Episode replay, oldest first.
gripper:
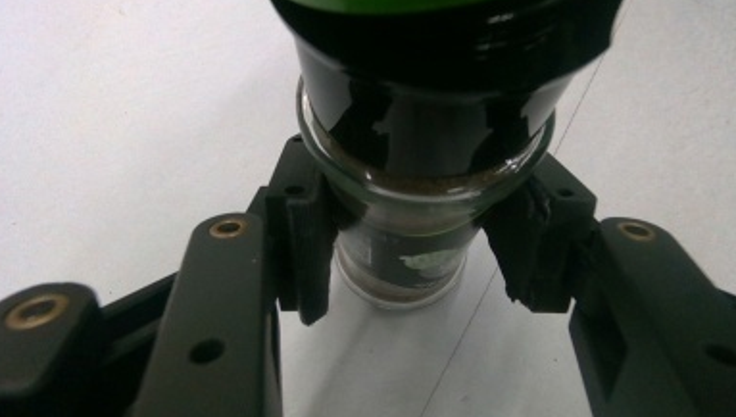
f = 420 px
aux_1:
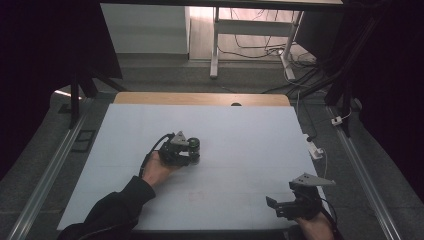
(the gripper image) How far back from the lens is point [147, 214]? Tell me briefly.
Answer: Depth: 0.146 m.
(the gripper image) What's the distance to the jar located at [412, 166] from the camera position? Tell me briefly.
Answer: Around 0.052 m.
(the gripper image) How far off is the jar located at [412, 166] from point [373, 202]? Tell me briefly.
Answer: Looks like 0.011 m.
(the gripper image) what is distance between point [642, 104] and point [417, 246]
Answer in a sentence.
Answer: My estimate is 0.144 m.
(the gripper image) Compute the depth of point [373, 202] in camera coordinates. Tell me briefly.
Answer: Estimated at 0.061 m.
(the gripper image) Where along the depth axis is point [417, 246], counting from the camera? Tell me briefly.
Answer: 0.074 m from the camera.
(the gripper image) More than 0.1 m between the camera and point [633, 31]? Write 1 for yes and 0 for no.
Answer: 1
